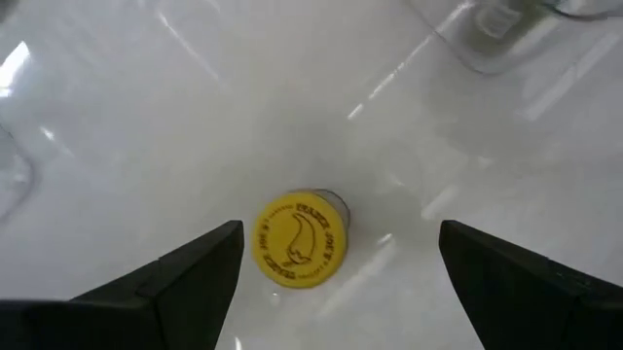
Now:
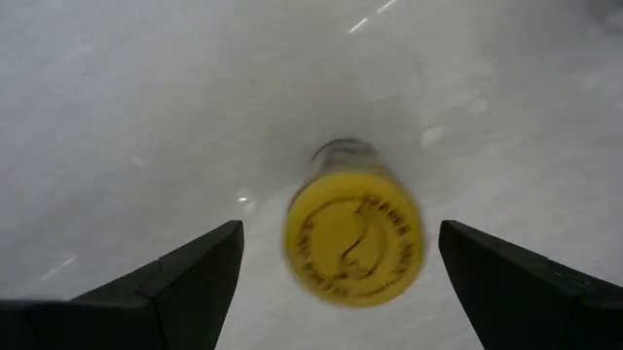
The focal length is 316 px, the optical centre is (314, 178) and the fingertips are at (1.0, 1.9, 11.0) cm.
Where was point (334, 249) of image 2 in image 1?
[281, 243]
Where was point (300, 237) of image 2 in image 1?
[260, 235]
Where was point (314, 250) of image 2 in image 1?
[270, 245]
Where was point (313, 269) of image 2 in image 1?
[270, 259]
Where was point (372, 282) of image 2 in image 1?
[310, 265]
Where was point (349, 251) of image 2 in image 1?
[292, 244]
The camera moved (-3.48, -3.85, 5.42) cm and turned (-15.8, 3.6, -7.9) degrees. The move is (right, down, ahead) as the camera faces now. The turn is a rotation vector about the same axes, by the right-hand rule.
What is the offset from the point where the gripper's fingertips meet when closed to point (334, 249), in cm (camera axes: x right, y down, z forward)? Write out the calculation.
In image 1: (281, 243)
Lens distortion: small
Without the rotation = (281, 243) rotated by (15.8, -3.6, 7.9) degrees = (259, 149)
Parallax in y = 149 - 249 = -100 px
Pixels from centre = 149 - 178 = -29 px
Depth = (focal length * move down - pixels from centre * move ahead) / parallax = (316 * (-3.85) - (-29) * 5.42) / (-100) = (-1216.6 - (-157.18)) / (-100) = -1059.42 / (-100) = 10.6 cm
Right of the camera = (x - centre x) * depth / focal length = (334 - 314) * 10.6 / 316 = 0.7 cm
Down from the camera = (y - centre y) * depth / focal length = (249 - 178) * 10.6 / 316 = 2.4 cm
From the fingertips = (right, down, depth) - fingertips = (0.7, 2.4, 10.6) - (1.0, 1.9, 11.0) = (-0.3, 0.5, -0.4) cm
Is that point where the fingertips would close? yes
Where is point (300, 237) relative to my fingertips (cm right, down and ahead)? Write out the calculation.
In image 1: (260, 235)
Lens distortion: small
Without the rotation = (260, 235) rotated by (15.8, -3.6, 7.9) degrees = (238, 138)
Parallax in y = 138 - 237 = -99 px
Pixels from centre = 138 - 178 = -40 px
Depth = (focal length * move down - pixels from centre * move ahead) / parallax = (316 * (-3.85) - (-40) * 5.42) / (-99) = (-1216.6 - (-216.8)) / (-99) = -999.8 / (-99) = 10.1 cm
Right of the camera = (x - centre x) * depth / focal length = (300 - 314) * 10.1 / 316 = -0.4 cm
Down from the camera = (y - centre y) * depth / focal length = (237 - 178) * 10.1 / 316 = 1.9 cm
From the fingertips = (right, down, depth) - fingertips = (-0.4, 1.9, 10.1) - (1.0, 1.9, 11.0) = (-1.4, 0.0, -0.9) cm
Is that point where the fingertips would close? yes
